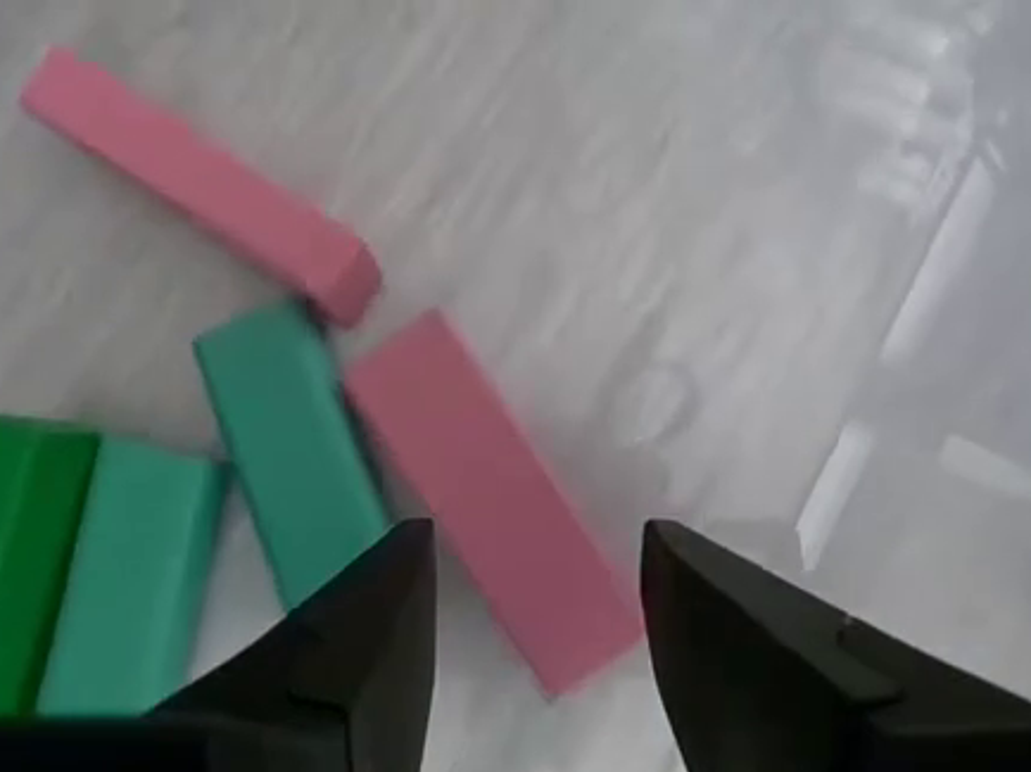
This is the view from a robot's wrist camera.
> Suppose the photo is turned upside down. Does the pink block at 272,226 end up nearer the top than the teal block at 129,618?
no
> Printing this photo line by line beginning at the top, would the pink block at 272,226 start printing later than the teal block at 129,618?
no
